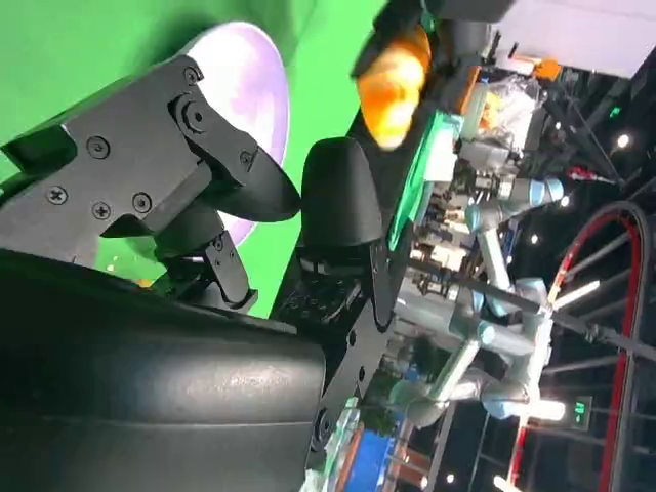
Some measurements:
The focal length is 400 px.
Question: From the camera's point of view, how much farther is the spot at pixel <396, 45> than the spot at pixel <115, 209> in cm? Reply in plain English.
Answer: Around 21.8 cm deeper.

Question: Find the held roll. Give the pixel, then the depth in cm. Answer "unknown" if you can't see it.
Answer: <395, 82>, 29.3 cm

